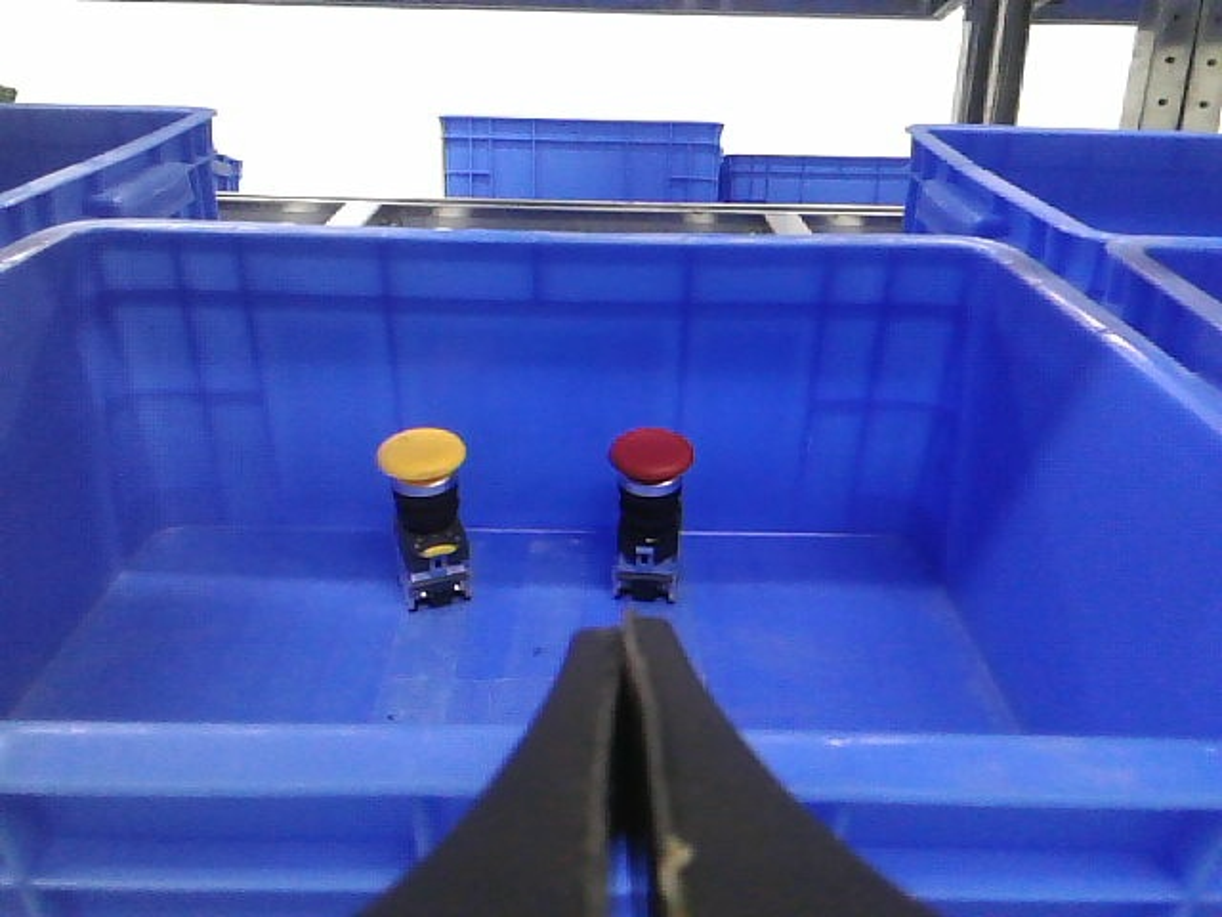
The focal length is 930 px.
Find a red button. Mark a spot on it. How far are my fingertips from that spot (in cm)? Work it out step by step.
Where the fingertips would meet: at (624, 692), depth ≈ 11.7 cm
Red button: at (646, 453), depth ≈ 40.1 cm
Forward = object depth - fingertip depth = 40.1 - 11.7 = 28.4 cm
Right of the fingertips ≈ 1.1 cm
Down from the fingertips ≈ -2.5 cm
Straight-line distance = sqrt(forward^2 + right^2 + down^2) = sqrt(28.4^2 + 1.1^2 + (-2.5)^2) = 28.5 cm
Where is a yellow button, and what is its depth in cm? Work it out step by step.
Location: (426, 453)
Opposite edges: (377, 456), (464, 456)
Size in the image = 464 - 377 = 87 px
Physical size ≈ 3.7 cm
Distance = focal length * physical size / size in the image = 930 * 3.7 / 87 = 39.6 cm
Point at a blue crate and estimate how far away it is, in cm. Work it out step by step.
Location: (499, 157)
Opposite edges: (445, 156), (718, 162)
Size in the image = sqrt((718 - 445)^2 + (162 - 156)^2) = 273 px
Physical size ≈ 31.9 cm
Distance = focal length * physical size / size in the image = 930 * 31.9 / 273 = 108.7 cm
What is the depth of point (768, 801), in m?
0.076
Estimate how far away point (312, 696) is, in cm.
36.8
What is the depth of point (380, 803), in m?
0.157
